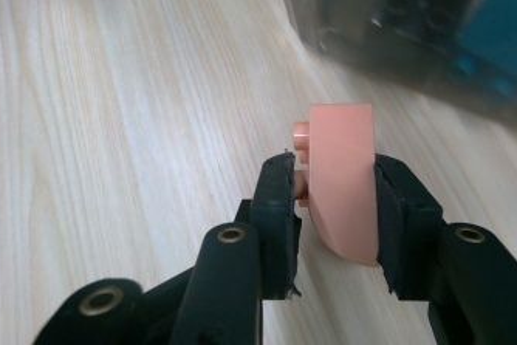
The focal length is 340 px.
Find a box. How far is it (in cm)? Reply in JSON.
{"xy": [472, 53], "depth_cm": 12.2}
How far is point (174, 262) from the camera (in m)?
0.127
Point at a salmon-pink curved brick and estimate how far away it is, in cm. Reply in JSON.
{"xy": [344, 138], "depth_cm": 9.6}
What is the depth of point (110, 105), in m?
0.149
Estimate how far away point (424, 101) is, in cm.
14.2
